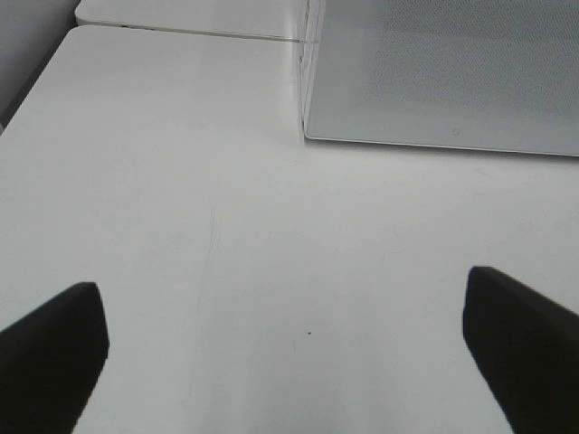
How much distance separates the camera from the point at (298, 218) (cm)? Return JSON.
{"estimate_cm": 42.7}
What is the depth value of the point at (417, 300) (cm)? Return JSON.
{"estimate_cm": 37.3}
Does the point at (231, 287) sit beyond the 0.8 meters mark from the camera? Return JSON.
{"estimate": false}
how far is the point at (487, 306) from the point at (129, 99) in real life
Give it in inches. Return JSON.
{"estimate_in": 20.2}
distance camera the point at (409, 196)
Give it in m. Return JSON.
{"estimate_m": 0.446}
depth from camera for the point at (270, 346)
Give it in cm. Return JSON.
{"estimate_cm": 34.4}
